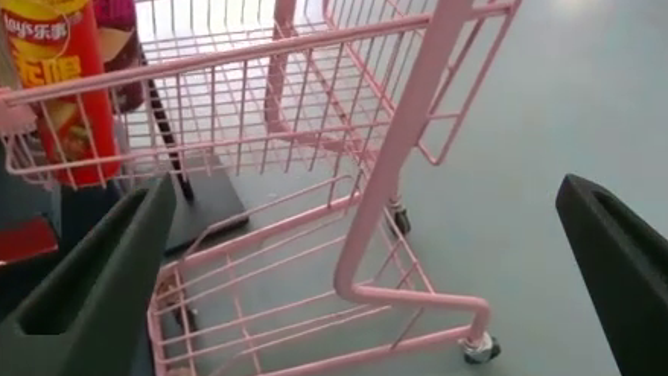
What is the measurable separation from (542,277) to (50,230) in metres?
0.98

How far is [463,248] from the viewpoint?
1168mm

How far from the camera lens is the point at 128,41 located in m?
0.51

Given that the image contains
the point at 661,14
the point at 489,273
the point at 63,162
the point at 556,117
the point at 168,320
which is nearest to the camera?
the point at 63,162

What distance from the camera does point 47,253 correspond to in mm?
593

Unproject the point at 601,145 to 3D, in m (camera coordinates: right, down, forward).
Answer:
(0.754, -0.118, 1.422)

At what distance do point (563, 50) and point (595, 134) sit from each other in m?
0.43

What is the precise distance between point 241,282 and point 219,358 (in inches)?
6.91

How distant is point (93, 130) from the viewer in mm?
427

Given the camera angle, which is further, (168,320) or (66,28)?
(168,320)

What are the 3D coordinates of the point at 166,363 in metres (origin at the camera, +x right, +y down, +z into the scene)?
(-0.290, 0.305, 0.847)

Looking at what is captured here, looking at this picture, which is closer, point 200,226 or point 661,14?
point 200,226

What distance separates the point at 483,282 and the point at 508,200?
271mm

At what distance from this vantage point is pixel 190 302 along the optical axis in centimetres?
100.3

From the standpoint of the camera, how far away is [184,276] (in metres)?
1.02

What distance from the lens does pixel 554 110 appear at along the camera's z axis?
1.52m

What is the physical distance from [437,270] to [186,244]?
22.78 inches

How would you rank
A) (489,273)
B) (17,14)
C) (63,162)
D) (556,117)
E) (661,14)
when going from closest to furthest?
(17,14) < (63,162) < (489,273) < (556,117) < (661,14)

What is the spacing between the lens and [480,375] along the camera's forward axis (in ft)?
3.14

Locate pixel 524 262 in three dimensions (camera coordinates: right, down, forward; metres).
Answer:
(0.435, 0.173, 1.143)

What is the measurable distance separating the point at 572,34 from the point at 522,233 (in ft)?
3.25

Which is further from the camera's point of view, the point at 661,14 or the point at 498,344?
the point at 661,14

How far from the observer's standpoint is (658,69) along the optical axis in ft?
5.52
